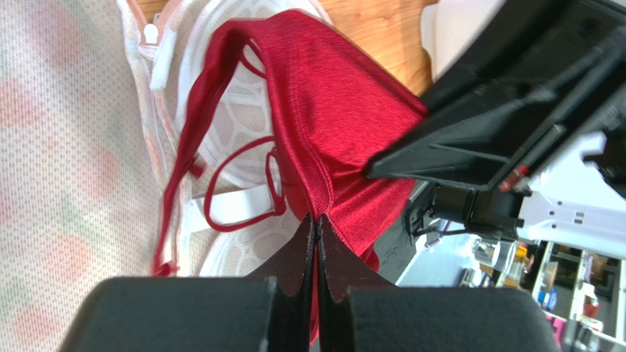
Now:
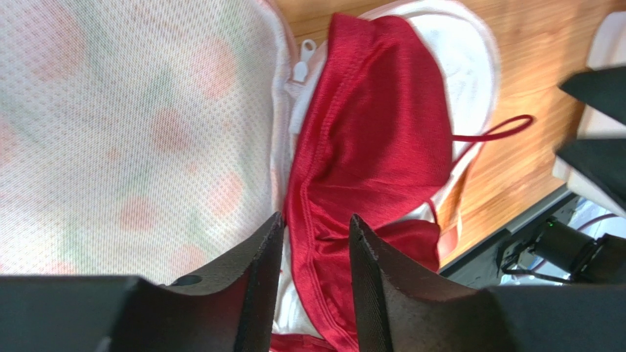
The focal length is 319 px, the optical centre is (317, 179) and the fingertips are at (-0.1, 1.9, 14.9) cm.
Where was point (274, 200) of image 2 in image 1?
[155, 170]
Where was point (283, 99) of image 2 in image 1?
[140, 62]
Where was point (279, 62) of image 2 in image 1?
[126, 25]
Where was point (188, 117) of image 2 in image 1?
[33, 86]
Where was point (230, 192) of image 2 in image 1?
[106, 171]
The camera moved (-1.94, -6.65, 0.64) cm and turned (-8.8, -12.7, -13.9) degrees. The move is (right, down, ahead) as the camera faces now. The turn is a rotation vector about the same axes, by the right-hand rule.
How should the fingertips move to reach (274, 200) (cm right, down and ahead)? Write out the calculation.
Same point in image 1: (155, 170)
Lens distortion: small
Without the rotation = (155, 170) rotated by (8.8, 12.7, 13.9) degrees = (245, 95)
Parallax in y = 95 − 200 = -105 px
Pixels from centre = 95 − 179 = -84 px
Depth = (focal length × move down − pixels from centre × move ahead) / parallax = (319 × (-6.65) − (-84) × 0.64) / (-105) = (-2121.35 − (-53.76)) / (-105) = -2067.59 / (-105) = 19.7 cm
Right of the camera = (x − centre x) × depth / focal length = (274 − 317) × 19.7 / 319 = -2.7 cm
Down from the camera = (y − centre y) × depth / focal length = (200 − 179) × 19.7 / 319 = 1.3 cm
From the fingertips = (right, down, depth) − fingertips = (-2.7, 1.3, 19.7) − (-0.1, 1.9, 14.9) = (-2.6, -0.6, 4.8) cm
Is that point where the fingertips would close? no
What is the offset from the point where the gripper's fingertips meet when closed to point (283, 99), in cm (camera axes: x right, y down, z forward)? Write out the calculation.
Same point in image 1: (140, 62)
Lens distortion: small
Without the rotation = (140, 62) rotated by (8.8, 12.7, 13.9) degrees = (251, -16)
Parallax in y = -16 − 99 = -115 px
Pixels from centre = -16 − 179 = -195 px
Depth = (focal length × move down − pixels from centre × move ahead) / parallax = (319 × (-6.65) − (-195) × 0.64) / (-115) = (-2121.35 − (-124.8)) / (-115) = -1996.55 / (-115) = 17.4 cm
Right of the camera = (x − centre x) × depth / focal length = (283 − 317) × 17.4 / 319 = -1.9 cm
Down from the camera = (y − centre y) × depth / focal length = (99 − 179) × 17.4 / 319 = -4.4 cm
From the fingertips = (right, down, depth) − fingertips = (-1.9, -4.4, 17.4) − (-0.1, 1.9, 14.9) = (-1.8, -6.3, 2.5) cm
Is that point where the fingertips would close? no
